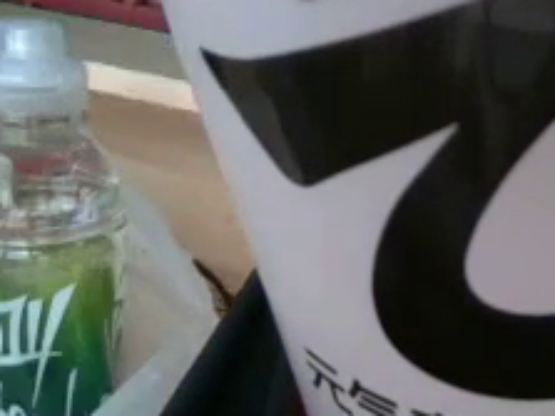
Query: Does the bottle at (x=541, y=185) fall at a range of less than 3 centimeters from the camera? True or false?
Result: false
